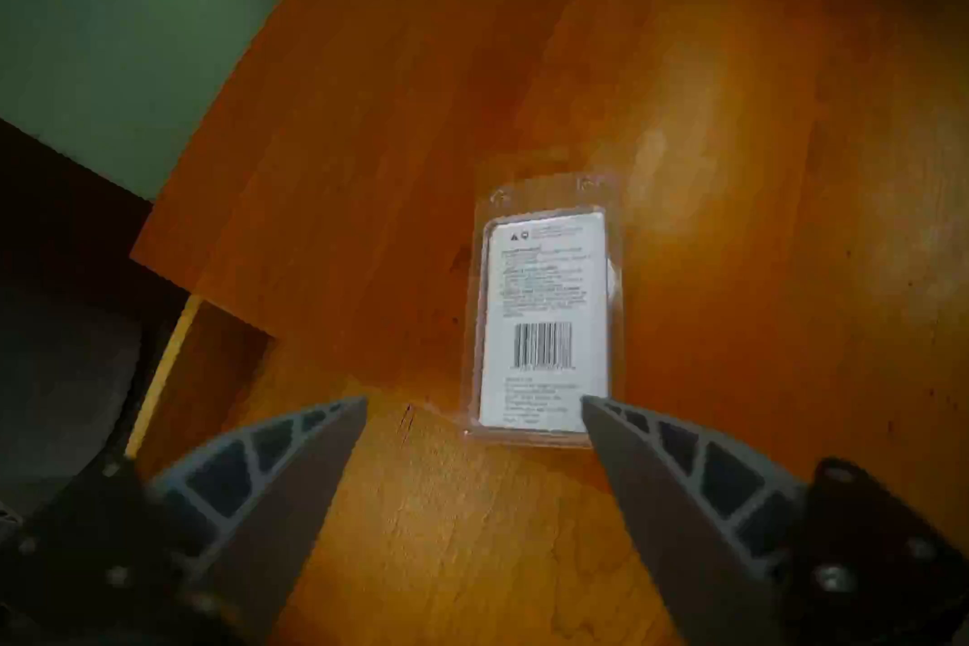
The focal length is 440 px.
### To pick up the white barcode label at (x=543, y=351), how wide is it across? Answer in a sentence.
The true width of the white barcode label at (x=543, y=351) is 5.6 cm.

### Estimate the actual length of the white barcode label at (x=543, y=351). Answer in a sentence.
The overall length of the white barcode label at (x=543, y=351) works out to 9.8 cm.

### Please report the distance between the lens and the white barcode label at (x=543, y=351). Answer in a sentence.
In this image, the depth of the white barcode label at (x=543, y=351) is roughly 19.1 cm.

